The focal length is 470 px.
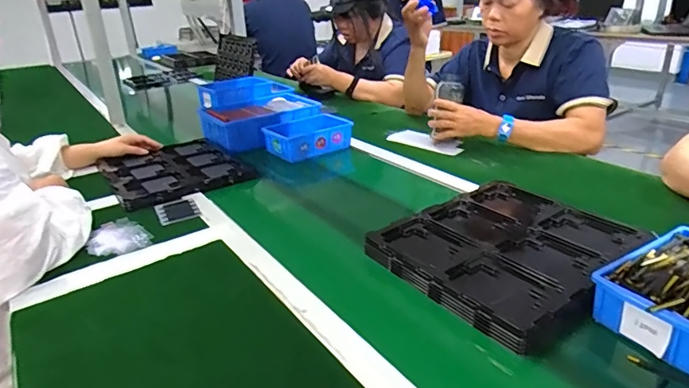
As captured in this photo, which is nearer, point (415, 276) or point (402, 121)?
point (415, 276)

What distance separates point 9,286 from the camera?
0.656m

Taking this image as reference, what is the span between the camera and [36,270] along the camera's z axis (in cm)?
68.6

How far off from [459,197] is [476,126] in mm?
348

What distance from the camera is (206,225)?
2.739 feet

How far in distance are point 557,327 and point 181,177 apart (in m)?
0.808

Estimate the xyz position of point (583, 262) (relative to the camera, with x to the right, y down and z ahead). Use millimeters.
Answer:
(328, 94, 654)

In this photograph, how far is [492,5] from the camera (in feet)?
3.964

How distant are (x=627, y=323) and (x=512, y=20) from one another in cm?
93.5

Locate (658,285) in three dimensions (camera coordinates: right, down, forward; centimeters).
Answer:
(34.9, 10.1, 53.0)

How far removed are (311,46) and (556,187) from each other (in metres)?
2.091

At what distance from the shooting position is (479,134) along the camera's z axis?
3.740ft

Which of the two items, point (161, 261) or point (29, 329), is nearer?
point (29, 329)

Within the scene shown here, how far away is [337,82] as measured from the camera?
173.7 cm

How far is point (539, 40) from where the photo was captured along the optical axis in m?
1.255

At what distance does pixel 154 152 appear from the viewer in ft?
3.853

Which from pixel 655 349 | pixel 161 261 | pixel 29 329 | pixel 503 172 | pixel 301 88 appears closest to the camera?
pixel 655 349

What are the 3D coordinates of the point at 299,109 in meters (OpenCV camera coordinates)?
(-0.125, -0.235, 1.291)

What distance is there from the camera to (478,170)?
105.8 cm

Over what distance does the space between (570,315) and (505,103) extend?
871 millimetres

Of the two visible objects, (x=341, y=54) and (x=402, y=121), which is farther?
(x=341, y=54)

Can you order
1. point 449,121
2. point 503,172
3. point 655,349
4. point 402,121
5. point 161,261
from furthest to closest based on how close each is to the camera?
1. point 402,121
2. point 449,121
3. point 503,172
4. point 161,261
5. point 655,349

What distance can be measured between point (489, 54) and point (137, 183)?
1.026m
